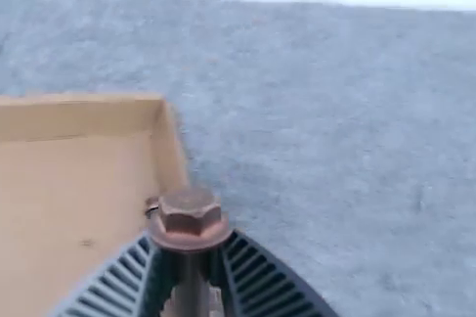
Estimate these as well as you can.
**Question:** What's the minimum gripper opening that fits around the coppery hex-head bolt seen at (188, 223)? A rough figure will do.
**Answer:** 19 millimetres

**Question:** So how far is the coppery hex-head bolt seen at (188, 223) from the cardboard box seen at (36, 185)? A rough figure will do.
**Answer:** 193 millimetres

